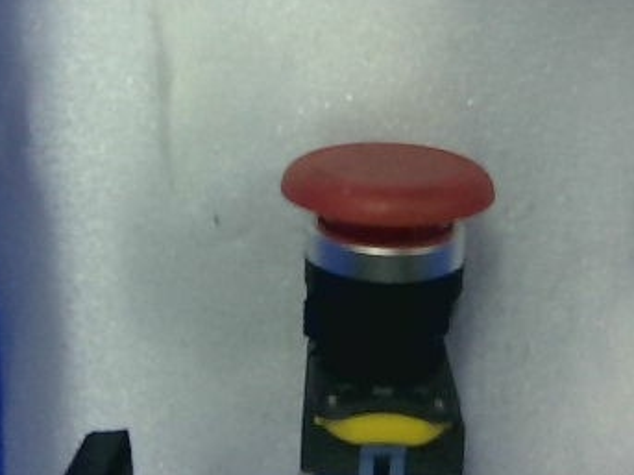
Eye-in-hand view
What vertical offset, in the gripper frame, lies between the red button and the gripper's approach axis?
up 5.1 centimeters

